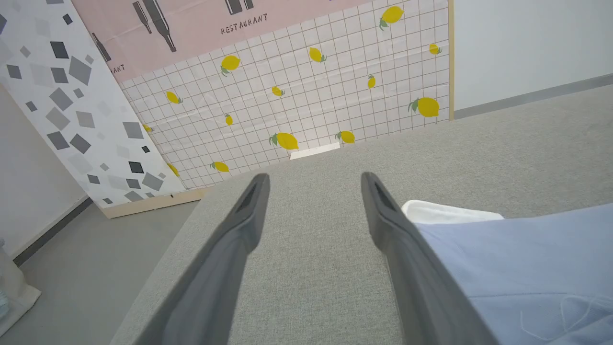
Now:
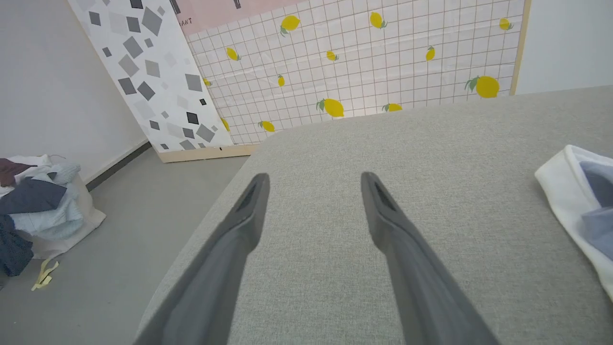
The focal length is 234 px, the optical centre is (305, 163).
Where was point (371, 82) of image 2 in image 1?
[320, 113]
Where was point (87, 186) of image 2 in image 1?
[15, 260]
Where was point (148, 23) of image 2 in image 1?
[76, 72]
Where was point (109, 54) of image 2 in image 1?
[34, 109]
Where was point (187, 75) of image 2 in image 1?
[124, 123]
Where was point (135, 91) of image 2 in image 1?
[67, 145]
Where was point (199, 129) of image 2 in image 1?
[145, 178]
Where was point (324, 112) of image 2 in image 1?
[278, 146]
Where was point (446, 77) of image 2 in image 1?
[389, 102]
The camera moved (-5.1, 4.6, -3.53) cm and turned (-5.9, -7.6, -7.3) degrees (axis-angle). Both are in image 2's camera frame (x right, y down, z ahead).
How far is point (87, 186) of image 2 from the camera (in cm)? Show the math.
Match in image 1: (15, 260)
Lens distortion: too large to triangulate
Estimated depth ≈ 133.0 cm
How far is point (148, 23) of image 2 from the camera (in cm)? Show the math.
Match in image 1: (76, 72)
Lens distortion: too large to triangulate
Estimated depth ≈ 96.1 cm
